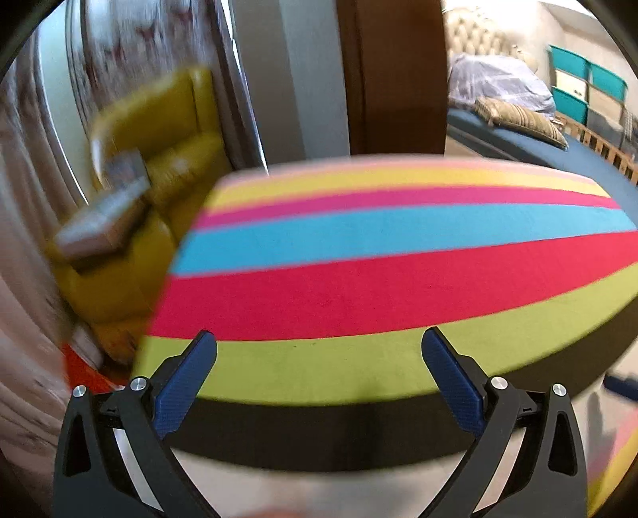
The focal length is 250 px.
Question: I need the actual distance from the spot at (388, 314) to the spot at (199, 155), not the on-screen one. Use a full sentence.
Answer: The direct distance between the spot at (388, 314) and the spot at (199, 155) works out to 0.833m.

Question: I need the actual distance from the spot at (392, 437) to the spot at (273, 97), not the on-screen one. Use a full sentence.
Answer: The direct distance between the spot at (392, 437) and the spot at (273, 97) works out to 1.404m.

Question: I need the actual distance from the spot at (195, 147) to the spot at (317, 156), not the on-screen one. Use a full sentence.
Answer: The direct distance between the spot at (195, 147) and the spot at (317, 156) works out to 0.717m.

Question: The spot at (388, 314) — depth? Use a full sentence.
Answer: The spot at (388, 314) appears at a camera distance of 0.154m.

Question: Please report how much more distance separates the camera from the spot at (273, 97) than from the spot at (392, 437). Use a full sentence.
Answer: Along the depth axis, the spot at (273, 97) lies beyond the spot at (392, 437) by 0.976m.

Question: please estimate depth for the spot at (317, 156)
Use a full sentence.
Answer: From the lens, the spot at (317, 156) is about 1.307m away.

Question: Let me know whether the spot at (227, 407) is farther from the camera than 0.054m. (yes/no)
Answer: yes

